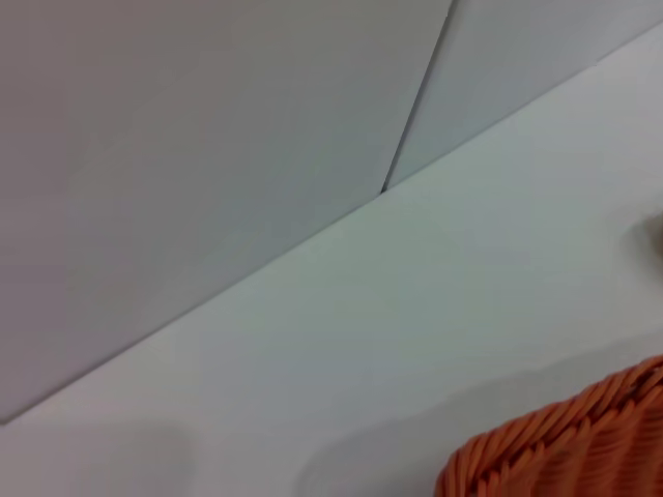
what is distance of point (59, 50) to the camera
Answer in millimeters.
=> Roughly 150 millimeters.
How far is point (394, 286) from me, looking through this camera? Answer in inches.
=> Roughly 13.4 inches from the viewpoint.
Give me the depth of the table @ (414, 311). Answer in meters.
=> Approximately 0.334 meters.
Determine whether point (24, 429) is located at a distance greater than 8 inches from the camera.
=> yes
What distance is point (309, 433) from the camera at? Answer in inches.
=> Its depth is about 11.2 inches.
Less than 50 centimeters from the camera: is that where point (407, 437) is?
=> yes
